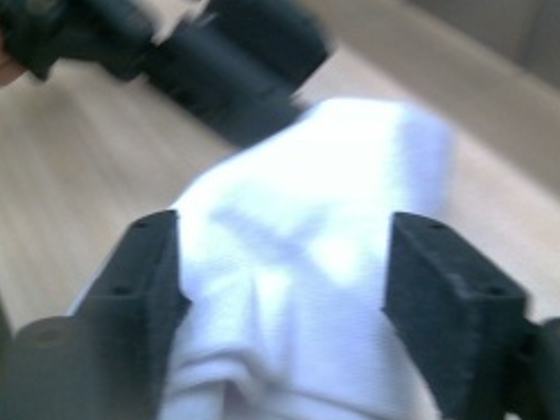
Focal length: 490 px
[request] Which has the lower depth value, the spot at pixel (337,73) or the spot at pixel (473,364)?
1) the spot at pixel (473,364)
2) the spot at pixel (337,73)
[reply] 1
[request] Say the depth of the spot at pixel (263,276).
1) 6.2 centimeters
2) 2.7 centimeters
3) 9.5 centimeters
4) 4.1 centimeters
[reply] 3
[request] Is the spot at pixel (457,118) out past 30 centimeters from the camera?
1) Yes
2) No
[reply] 2
